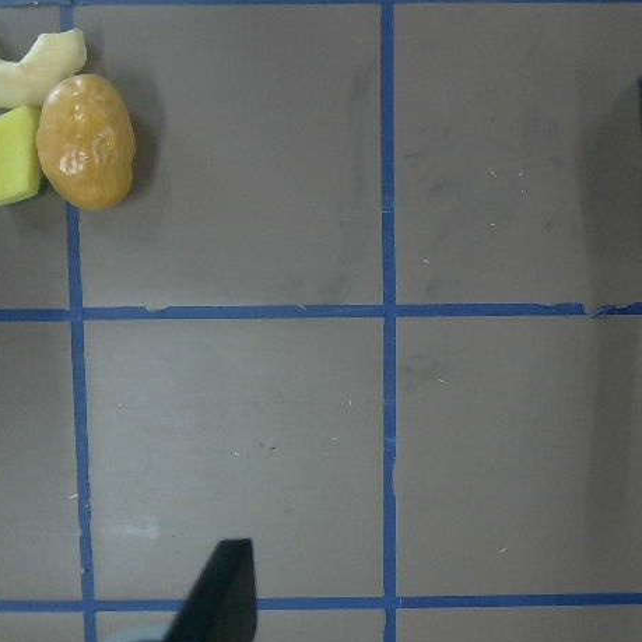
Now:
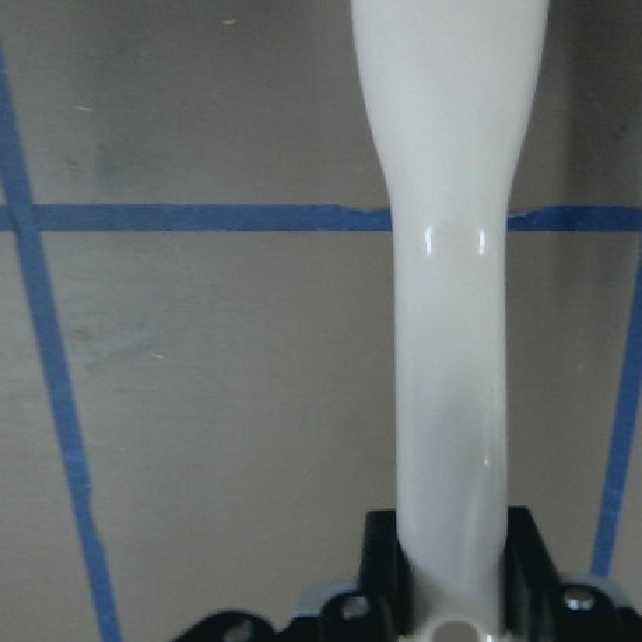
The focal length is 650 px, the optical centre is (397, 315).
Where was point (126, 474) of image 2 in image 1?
[415, 452]
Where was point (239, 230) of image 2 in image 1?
[488, 316]
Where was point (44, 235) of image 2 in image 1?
[396, 319]
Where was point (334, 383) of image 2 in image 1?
[530, 398]
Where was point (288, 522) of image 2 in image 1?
[500, 485]
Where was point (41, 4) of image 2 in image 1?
[413, 219]
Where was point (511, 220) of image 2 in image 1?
[618, 310]
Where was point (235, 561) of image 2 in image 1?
[468, 511]
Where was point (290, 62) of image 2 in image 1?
[516, 240]
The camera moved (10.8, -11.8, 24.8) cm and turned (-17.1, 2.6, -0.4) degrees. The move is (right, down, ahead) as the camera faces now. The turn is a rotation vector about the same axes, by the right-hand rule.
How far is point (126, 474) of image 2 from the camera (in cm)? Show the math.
In image 1: (415, 452)
Lens distortion: small
Without the rotation = (415, 452) rotated by (17.1, -2.6, 0.4) degrees = (385, 256)
Disparity in x = 385 - 126 = 259 px
Pixels from centre = 385 - 397 = -12 px
Depth = (focal length * move right - pixels from centre * move ahead) / disparity = (650 * 10.8 - (-12) * 24.8) / 259 = (7020 - (-297.6)) / 259 = 7317.6 / 259 = 28.3 cm
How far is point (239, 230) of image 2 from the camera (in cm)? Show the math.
In image 1: (488, 316)
Lens distortion: small
Without the rotation = (488, 316) rotated by (17.1, -2.6, 0.4) degrees = (462, 117)
Disparity in x = 462 - 239 = 223 px
Pixels from centre = 462 - 397 = 65 px
Depth = (focal length * move right - pixels from centre * move ahead) / disparity = (650 * 10.8 - 65 * 24.8) / 223 = (7020 - 1612) / 223 = 5408 / 223 = 24.3 cm
